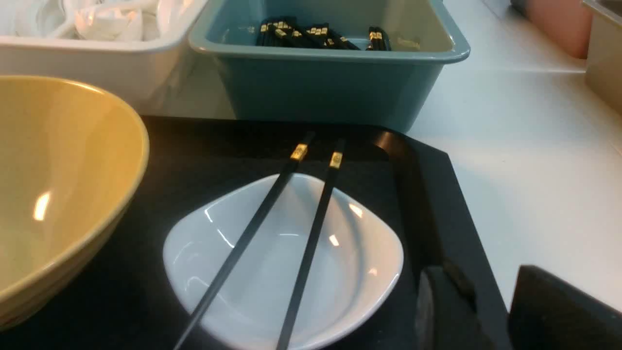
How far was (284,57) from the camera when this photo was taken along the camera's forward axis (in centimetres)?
35.1

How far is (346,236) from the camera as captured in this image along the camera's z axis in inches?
11.78

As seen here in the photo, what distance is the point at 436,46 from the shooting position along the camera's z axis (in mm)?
415

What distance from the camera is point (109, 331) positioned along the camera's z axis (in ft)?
0.848

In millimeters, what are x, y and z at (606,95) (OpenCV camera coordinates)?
(320, -99, 495)

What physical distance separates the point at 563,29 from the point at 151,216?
1.911ft

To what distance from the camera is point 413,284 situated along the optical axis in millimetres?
295

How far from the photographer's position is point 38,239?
304 millimetres

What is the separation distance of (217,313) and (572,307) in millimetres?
202

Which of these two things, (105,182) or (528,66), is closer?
(105,182)

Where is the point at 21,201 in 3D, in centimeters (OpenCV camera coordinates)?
(-21.2, 1.3, 31.4)

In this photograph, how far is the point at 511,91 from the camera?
0.515m

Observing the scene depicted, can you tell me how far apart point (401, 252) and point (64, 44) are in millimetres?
309

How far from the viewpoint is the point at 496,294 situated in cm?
25.1

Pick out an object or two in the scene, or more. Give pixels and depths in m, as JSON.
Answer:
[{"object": "bowl", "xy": [54, 184], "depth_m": 0.316}, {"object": "chopsticks", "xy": [313, 234], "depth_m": 0.302}, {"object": "dish", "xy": [359, 263], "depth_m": 0.284}]

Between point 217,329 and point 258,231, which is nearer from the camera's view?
point 217,329

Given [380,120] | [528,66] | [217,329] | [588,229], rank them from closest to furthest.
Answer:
[217,329]
[588,229]
[380,120]
[528,66]

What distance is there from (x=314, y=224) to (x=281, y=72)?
0.140m
